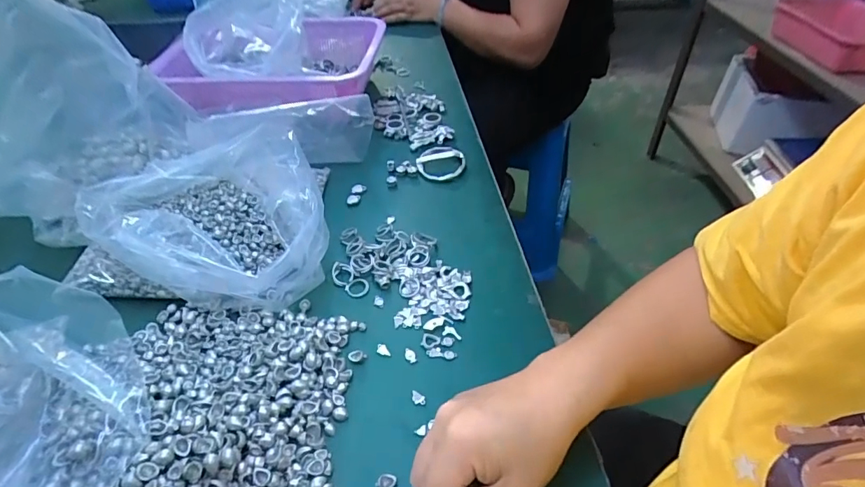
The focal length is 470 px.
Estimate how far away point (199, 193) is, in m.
0.41
